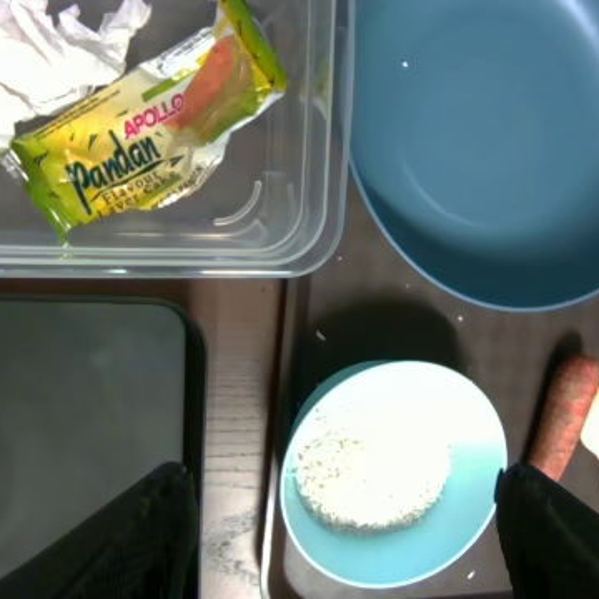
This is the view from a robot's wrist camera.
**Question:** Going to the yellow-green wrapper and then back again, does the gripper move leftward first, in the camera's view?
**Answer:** Yes.

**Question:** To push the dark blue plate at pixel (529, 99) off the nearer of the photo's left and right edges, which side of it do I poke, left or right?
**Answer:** Left.

